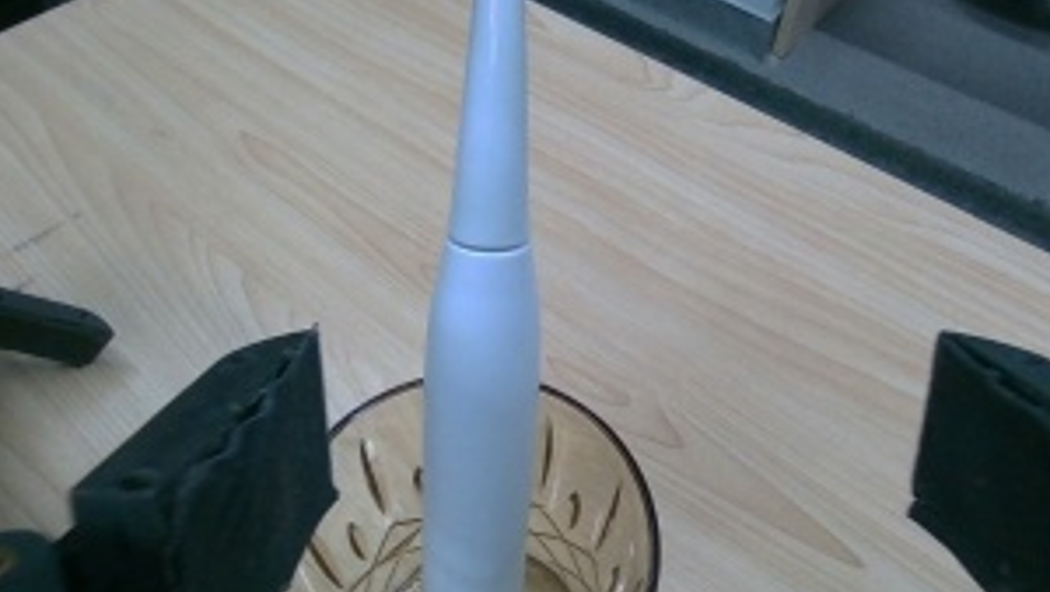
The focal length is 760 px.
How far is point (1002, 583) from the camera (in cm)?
7.9
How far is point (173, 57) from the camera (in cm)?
39.3
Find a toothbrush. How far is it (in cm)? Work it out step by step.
Location: (484, 303)
Endpoints: (429, 319), (537, 321)
Size in pixels = √((537 - 429)² + (321 - 319)²) = 108 px
True size ≈ 2.1 cm
Depth = focal length · true size / size in pixels = 760 · 2.1 / 108 = 14.8 cm
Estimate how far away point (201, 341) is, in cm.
29.3
